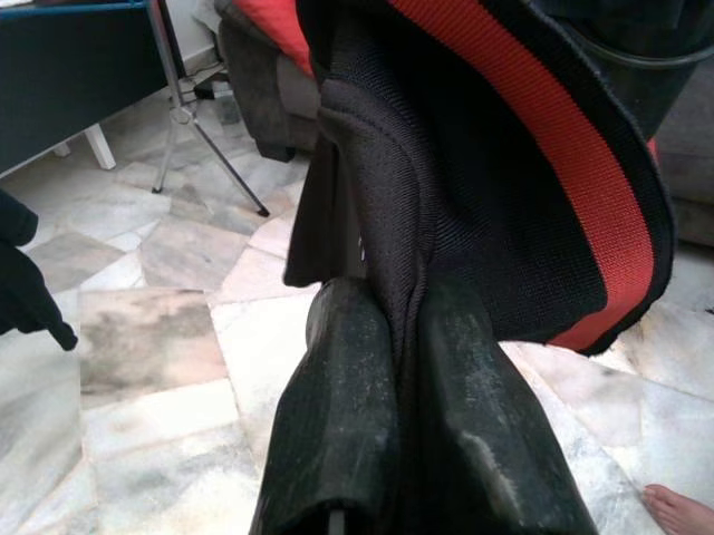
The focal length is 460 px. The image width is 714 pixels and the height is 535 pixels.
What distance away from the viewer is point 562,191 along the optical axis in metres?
0.089

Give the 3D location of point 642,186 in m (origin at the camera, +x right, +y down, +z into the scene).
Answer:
(0.051, -0.014, 0.081)

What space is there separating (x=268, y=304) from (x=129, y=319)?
33.1cm

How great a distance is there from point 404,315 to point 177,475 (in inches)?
35.70

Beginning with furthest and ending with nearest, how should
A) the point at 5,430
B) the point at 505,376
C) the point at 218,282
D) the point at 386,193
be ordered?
1. the point at 218,282
2. the point at 5,430
3. the point at 386,193
4. the point at 505,376

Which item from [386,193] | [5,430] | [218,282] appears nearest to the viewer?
[386,193]

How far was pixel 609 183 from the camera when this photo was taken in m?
0.083

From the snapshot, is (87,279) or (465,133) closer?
(465,133)

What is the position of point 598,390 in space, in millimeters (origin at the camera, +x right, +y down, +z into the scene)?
(525, 278, 983)

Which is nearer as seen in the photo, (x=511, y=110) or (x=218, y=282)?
(x=511, y=110)

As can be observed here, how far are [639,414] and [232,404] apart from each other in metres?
0.856

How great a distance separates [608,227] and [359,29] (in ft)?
0.218

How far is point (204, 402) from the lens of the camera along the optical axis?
924 millimetres

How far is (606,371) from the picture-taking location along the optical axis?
101.8 cm

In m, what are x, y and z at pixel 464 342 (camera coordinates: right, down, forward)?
(0.015, 0.011, 0.065)

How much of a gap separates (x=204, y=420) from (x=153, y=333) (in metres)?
0.274

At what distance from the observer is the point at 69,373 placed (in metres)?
0.973

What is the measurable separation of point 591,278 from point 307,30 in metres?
0.095

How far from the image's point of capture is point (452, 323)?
0.068 metres

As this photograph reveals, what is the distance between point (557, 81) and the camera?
7.5 centimetres

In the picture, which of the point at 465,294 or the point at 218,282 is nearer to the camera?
the point at 465,294

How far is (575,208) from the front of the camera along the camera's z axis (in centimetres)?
9.0

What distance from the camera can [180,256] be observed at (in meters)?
1.229
